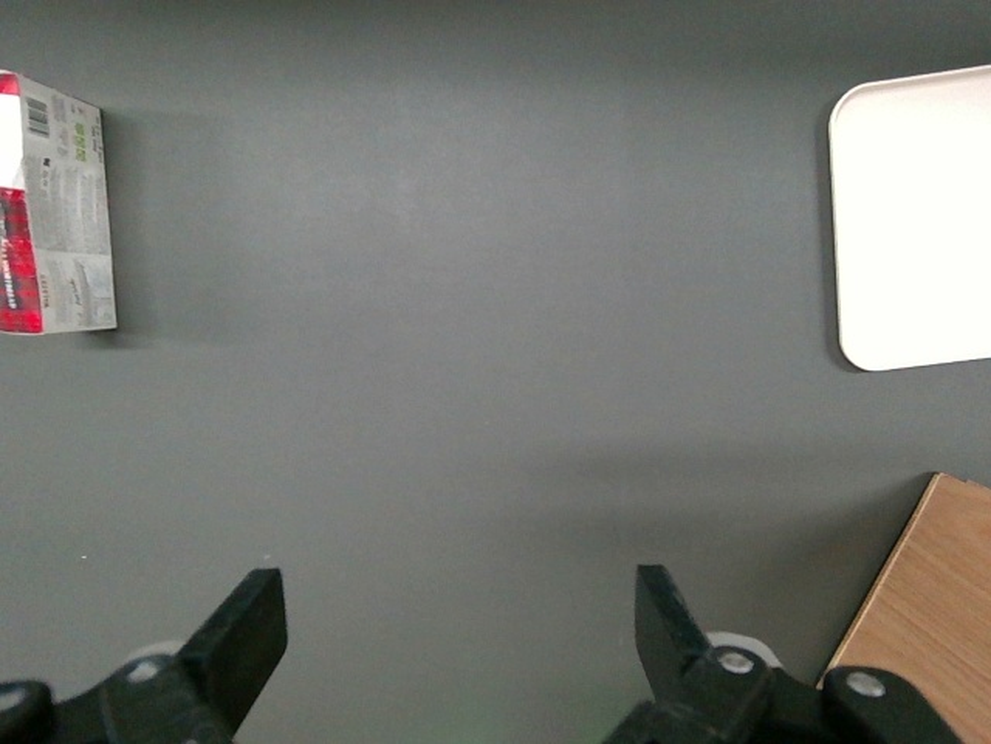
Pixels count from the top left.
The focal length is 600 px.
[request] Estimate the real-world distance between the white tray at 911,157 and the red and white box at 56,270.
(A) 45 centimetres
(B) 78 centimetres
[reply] B
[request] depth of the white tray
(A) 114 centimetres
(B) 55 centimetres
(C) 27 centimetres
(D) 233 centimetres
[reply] B
